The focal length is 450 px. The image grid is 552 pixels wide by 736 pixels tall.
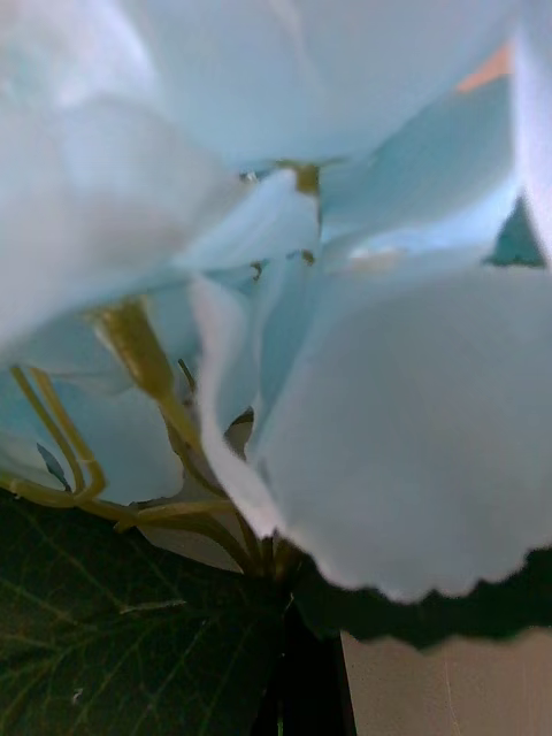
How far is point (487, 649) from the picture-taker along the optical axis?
9.9cm

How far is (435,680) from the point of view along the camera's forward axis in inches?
3.91

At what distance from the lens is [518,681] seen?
98 millimetres

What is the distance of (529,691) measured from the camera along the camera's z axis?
9.7 cm

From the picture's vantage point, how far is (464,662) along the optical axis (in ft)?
0.326

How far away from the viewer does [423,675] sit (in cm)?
10.0
